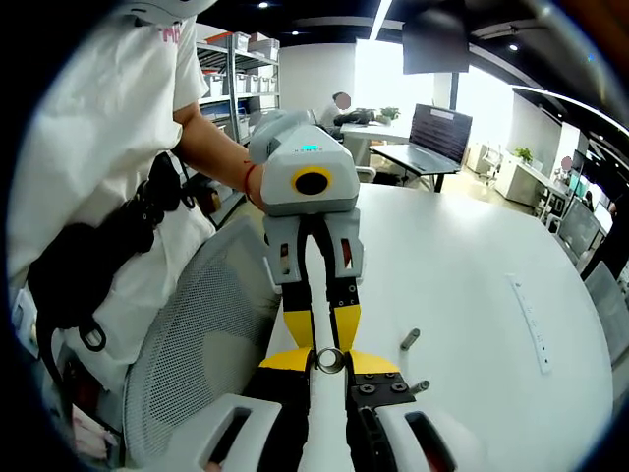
estimated 3D distance, the point at 210,345 to the point at 341,89: 427.3 cm
the point at 209,374 / the point at 398,277 distance: 39.3 cm
true distance the point at 225,191 to the point at 296,218: 194.6 cm
the point at 225,191 depth estimate: 179.4 cm
front-most of the point at 209,374, the point at 341,89: The point at 209,374
the point at 398,277 camera distance: 41.8 cm
